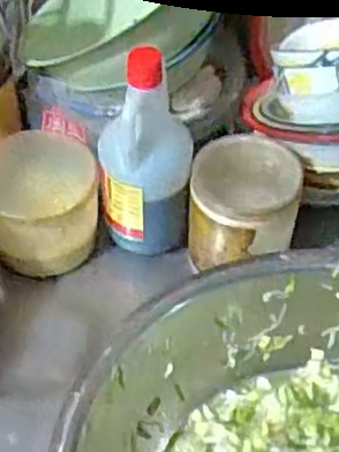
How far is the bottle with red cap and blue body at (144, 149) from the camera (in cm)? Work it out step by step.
Opposite edges: (144, 45), (144, 254)
True span ≈ 19.0 cm
Span in the image = 254 - 45 = 209 px
Focal length ≈ 740 px
Distance = focal length × true span / span in the image = 740 × 19.0 / 209 = 67.3 cm
